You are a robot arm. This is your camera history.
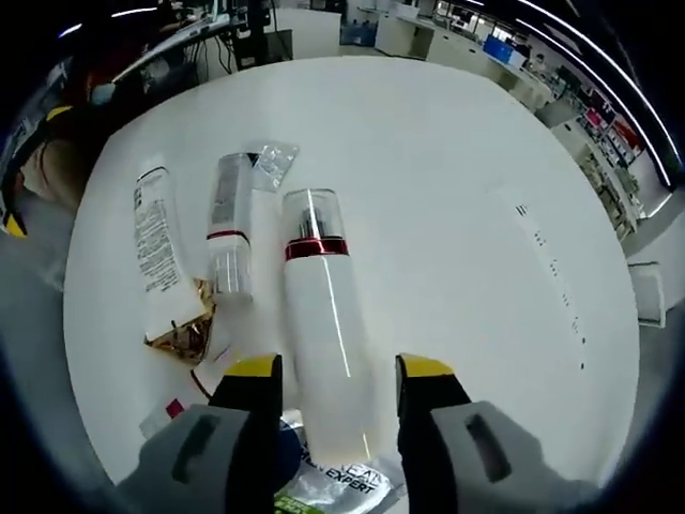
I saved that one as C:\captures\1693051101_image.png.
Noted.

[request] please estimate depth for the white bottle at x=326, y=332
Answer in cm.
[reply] ~10.9 centimeters
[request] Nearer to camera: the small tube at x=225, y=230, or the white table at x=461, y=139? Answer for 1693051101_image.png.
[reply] The small tube
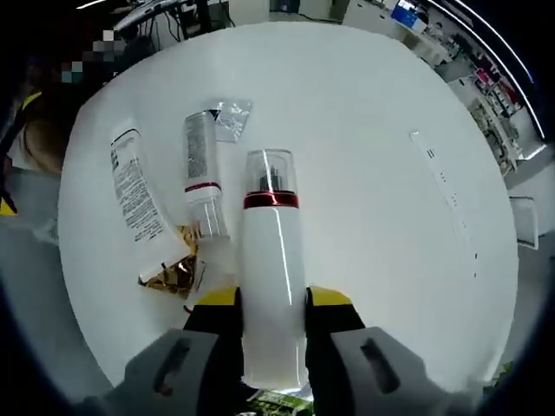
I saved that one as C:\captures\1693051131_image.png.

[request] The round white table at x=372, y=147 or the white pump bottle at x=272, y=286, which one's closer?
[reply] The white pump bottle
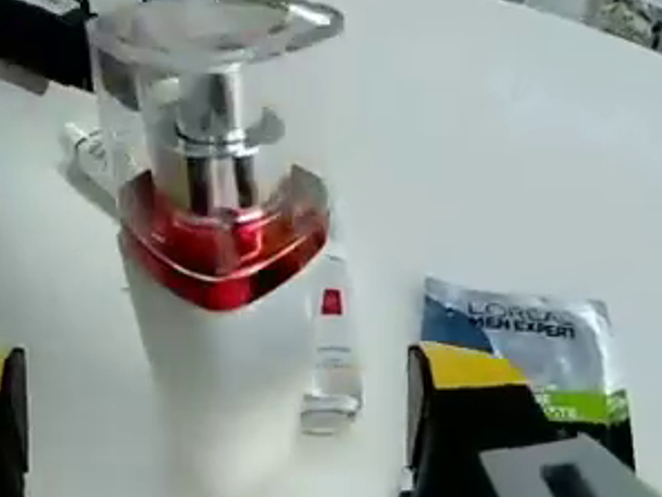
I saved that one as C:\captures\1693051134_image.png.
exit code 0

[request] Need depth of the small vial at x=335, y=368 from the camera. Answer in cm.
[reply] ~18.2 centimeters
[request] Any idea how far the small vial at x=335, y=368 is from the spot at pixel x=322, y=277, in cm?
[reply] ~4.8 centimeters
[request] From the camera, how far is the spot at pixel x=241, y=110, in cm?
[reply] ~7.2 centimeters
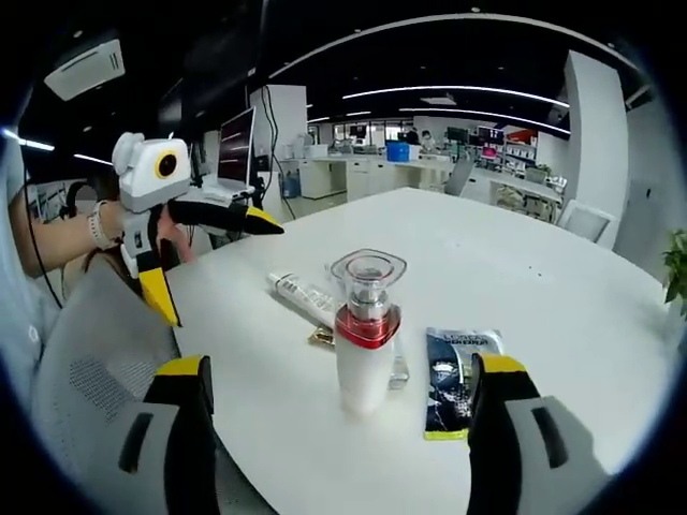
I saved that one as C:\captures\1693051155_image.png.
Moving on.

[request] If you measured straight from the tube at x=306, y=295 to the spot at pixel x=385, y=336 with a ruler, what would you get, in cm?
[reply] ~21.2 centimeters
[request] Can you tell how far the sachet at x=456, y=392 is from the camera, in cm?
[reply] ~18.9 centimeters
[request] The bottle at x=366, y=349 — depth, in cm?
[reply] ~13.3 centimeters
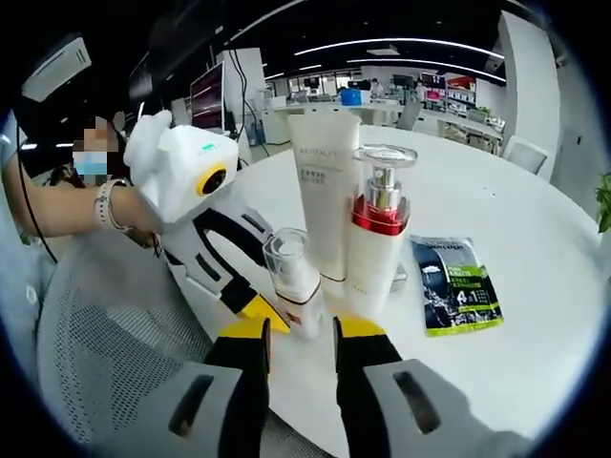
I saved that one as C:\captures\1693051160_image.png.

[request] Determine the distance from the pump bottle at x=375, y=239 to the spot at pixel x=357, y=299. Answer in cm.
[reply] ~7.6 centimeters
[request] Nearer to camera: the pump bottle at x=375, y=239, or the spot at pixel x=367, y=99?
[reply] The pump bottle at x=375, y=239
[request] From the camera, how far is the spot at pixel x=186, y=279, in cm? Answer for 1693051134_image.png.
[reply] ~8.2 centimeters
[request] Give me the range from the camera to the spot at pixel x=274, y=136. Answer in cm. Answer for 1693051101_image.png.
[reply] ~21.2 centimeters
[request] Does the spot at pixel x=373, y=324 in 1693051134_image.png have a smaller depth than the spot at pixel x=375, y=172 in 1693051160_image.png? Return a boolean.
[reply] False
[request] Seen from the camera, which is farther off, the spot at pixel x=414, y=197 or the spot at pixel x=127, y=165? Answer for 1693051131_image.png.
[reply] The spot at pixel x=414, y=197
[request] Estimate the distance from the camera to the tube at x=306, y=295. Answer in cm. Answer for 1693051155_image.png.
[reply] ~32.9 centimeters
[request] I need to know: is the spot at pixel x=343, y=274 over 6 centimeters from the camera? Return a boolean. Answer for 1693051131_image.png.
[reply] True
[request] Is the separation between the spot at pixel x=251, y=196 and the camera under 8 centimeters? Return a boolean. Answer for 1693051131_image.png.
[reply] False
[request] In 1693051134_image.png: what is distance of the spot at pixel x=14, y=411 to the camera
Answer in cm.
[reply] ~7.7 centimeters
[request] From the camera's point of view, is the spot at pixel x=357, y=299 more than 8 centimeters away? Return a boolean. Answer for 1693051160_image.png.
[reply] True
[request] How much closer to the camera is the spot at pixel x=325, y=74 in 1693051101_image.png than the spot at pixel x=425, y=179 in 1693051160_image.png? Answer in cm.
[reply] 12.0 centimeters
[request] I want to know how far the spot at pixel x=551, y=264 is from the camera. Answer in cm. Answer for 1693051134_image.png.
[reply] ~27.4 centimeters
